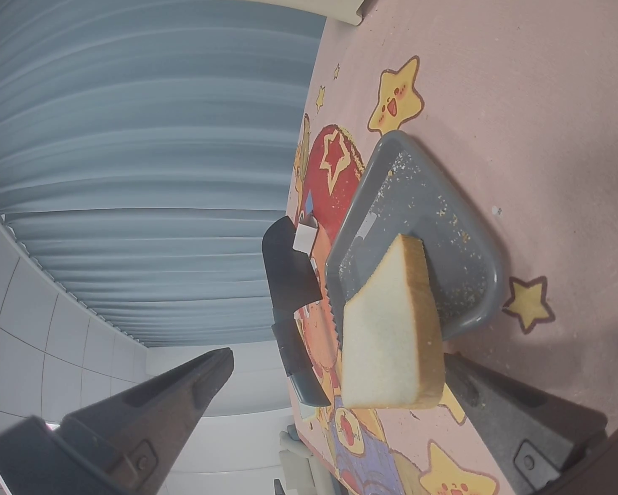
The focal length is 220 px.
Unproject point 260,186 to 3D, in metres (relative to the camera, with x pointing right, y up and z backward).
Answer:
(-0.252, 0.314, -1.107)

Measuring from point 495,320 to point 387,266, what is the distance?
0.06 metres

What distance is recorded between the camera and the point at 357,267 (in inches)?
6.88

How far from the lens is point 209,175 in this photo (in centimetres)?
98.1

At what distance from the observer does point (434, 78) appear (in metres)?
0.09

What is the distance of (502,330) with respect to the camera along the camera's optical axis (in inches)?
2.34

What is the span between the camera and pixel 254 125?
0.83 metres

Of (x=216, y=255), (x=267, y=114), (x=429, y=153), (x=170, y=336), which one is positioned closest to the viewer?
(x=429, y=153)

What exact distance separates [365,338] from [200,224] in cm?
129.0

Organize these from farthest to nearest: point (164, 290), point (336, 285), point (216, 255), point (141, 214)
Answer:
point (164, 290) > point (216, 255) > point (141, 214) > point (336, 285)

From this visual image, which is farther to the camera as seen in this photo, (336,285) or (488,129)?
(336,285)

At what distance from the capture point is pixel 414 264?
0.302 ft

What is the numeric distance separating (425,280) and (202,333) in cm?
343.9

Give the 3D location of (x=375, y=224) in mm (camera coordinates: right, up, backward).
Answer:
(45, 16, -145)

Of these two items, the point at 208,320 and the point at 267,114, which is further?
the point at 208,320

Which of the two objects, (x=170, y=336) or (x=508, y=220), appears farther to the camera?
(x=170, y=336)

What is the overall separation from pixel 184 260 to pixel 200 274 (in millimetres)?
221

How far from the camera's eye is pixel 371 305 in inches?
4.65

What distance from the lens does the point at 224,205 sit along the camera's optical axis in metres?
1.10

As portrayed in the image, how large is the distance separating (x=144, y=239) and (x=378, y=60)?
1.55 m

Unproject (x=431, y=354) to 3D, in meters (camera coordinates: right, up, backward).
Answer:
(0.045, -0.040, -0.068)

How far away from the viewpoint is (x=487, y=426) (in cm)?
4.8

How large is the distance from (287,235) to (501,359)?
305 mm
